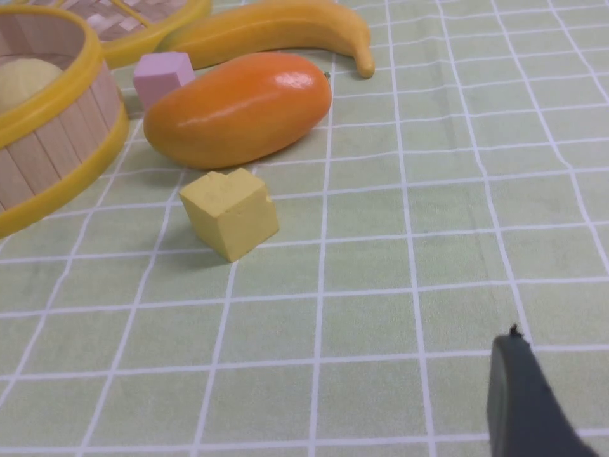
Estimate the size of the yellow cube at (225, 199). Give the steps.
Real size: about 4.9 cm
Opposite edges: (210, 172), (252, 248)
Size in the image = sqrt((252 - 210)^2 + (248 - 172)^2) = 87 px
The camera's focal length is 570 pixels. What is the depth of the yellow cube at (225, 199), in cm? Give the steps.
Distance = focal length * real size / size in the image = 570 * 4.9 / 87 = 32.1 cm
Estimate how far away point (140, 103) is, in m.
0.459
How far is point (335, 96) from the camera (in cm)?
44.0
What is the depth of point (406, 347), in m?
0.269
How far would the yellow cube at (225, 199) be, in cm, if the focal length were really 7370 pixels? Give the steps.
Distance = focal length * real size / size in the image = 7370 * 4.9 / 87 = 415.1 cm
